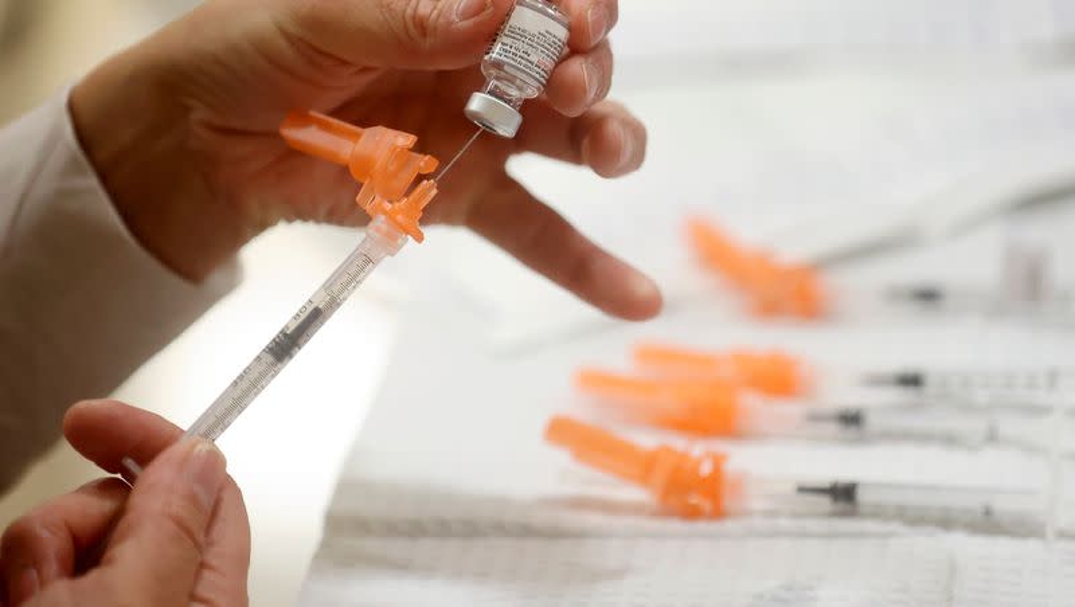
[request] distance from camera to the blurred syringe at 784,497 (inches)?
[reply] Maybe 18.8 inches.
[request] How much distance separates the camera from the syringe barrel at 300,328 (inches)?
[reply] 17.1 inches from the camera.
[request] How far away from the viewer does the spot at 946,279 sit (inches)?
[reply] The depth is 23.6 inches.
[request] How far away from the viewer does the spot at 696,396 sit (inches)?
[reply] It's roughly 20.4 inches from the lens.
